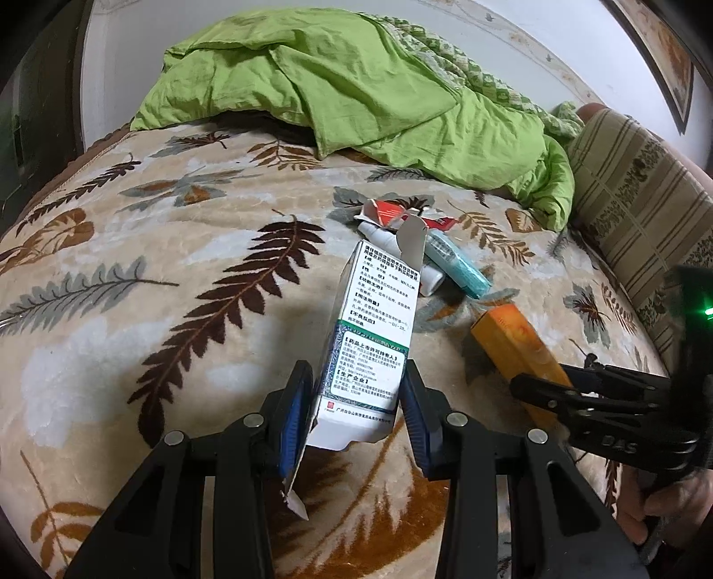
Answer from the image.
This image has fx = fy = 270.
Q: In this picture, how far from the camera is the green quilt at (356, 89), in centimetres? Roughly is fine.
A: 36 centimetres
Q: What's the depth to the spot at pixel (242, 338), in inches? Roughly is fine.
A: 6 inches
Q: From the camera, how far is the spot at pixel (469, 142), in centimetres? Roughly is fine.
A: 49 centimetres
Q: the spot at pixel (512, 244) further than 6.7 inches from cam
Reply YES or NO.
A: YES
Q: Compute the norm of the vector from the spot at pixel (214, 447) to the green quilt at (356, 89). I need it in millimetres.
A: 490 millimetres
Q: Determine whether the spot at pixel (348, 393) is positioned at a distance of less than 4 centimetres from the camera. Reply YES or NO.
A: NO
